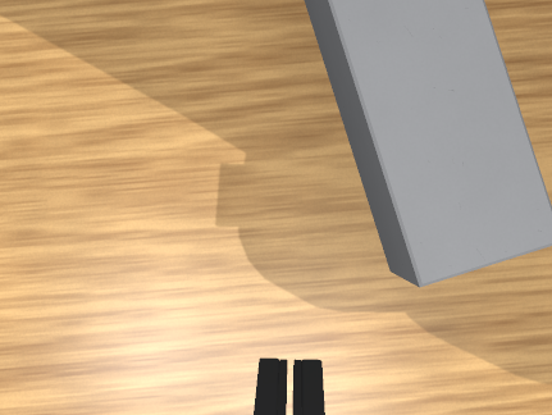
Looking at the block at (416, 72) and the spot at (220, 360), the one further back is the spot at (220, 360).
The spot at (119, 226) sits 0.241 m from the camera.
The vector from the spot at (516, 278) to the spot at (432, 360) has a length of 0.044 m.
